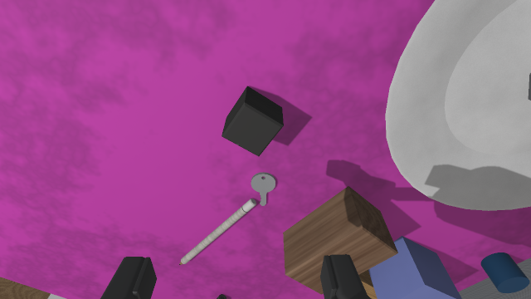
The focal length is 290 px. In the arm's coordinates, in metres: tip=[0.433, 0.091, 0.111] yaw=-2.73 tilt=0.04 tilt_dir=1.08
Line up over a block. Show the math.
Block: at (253, 121)
Where the gripper would land: (251, 140)
Error right in the picture ≈ 0.002 m
Error up in the picture ≈ 0.015 m
Picture right, in the arm's axes = (cos(yaw), sin(yaw)) = (cos(-2.73), sin(-2.73)) = (-0.916, -0.400)
Picture up, in the arm's axes = (-sin(yaw), cos(yaw)) = (0.400, -0.916)
Move = error right * picture right + error up * picture up = 0.002 * (-0.916, -0.400) + 0.015 * (0.400, -0.916) = (0.004, -0.015) m
Target = tip + move = (0.433, 0.091) + (0.004, -0.015) = (0.437, 0.076) m
Length of the move = sqrt(0.004^2 + (-0.015)^2) = 0.016 m
Lined up before moving (within 0.02 m)? 0.016 < 0.02, so yes
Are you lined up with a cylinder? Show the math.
Cylinder: at (504, 272)
Where the gripper would land: (251, 140)
Error right in the picture ≈ 0.277 m
Error up in the picture ≈ -0.173 m
Picture right, in the arm's axes = (cos(yaw), sin(yaw)) = (cos(-2.73), sin(-2.73)) = (-0.916, -0.400)
Picture up, in the arm's axes = (-sin(yaw), cos(yaw)) = (0.400, -0.916)
Move = error right * picture right + error up * picture up = 0.277 * (-0.916, -0.400) + (-0.173) * (0.400, -0.916) = (-0.323, 0.048) m
Target = tip + move = (0.433, 0.091) + (-0.323, 0.048) = (0.110, 0.139) m
Length of the move = sqrt((-0.323)^2 + 0.048^2) = 0.327 m
Lined up (within 0.02 m)? 0.327 >= 0.02, so no
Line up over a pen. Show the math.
Pen: at (219, 231)
Where the gripper would land: (251, 140)
Error right in the picture ≈ -0.037 m
Error up in the picture ≈ -0.131 m
Picture right, in the arm's axes = (cos(yaw), sin(yaw)) = (cos(-2.73), sin(-2.73)) = (-0.916, -0.400)
Picture up, in the arm's axes = (-sin(yaw), cos(yaw)) = (0.400, -0.916)
Move = error right * picture right + error up * picture up = -0.037 * (-0.916, -0.400) + (-0.131) * (0.400, -0.916) = (-0.019, 0.135) m
Target = tip + move = (0.433, 0.091) + (-0.019, 0.135) = (0.414, 0.226) m
Length of the move = sqrt((-0.019)^2 + 0.135^2) = 0.136 m
Lined up before moving (within 0.02 m)? 0.136 >= 0.02, so no
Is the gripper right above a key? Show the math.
Key: at (263, 185)
Where the gripper would land: (251, 140)
Error right in the picture ≈ 0.010 m
Error up in the picture ≈ -0.071 m
Picture right, in the arm's axes = (cos(yaw), sin(yaw)) = (cos(-2.73), sin(-2.73)) = (-0.916, -0.400)
Picture up, in the arm's axes = (-sin(yaw), cos(yaw)) = (0.400, -0.916)
Move = error right * picture right + error up * picture up = 0.010 * (-0.916, -0.400) + (-0.071) * (0.400, -0.916) = (-0.038, 0.061) m
Target = tip + move = (0.433, 0.091) + (-0.038, 0.061) = (0.395, 0.152) m
Length of the move = sqrt((-0.038)^2 + 0.061^2) = 0.072 m
Lined up (within 0.02 m)? 0.072 >= 0.02, so no
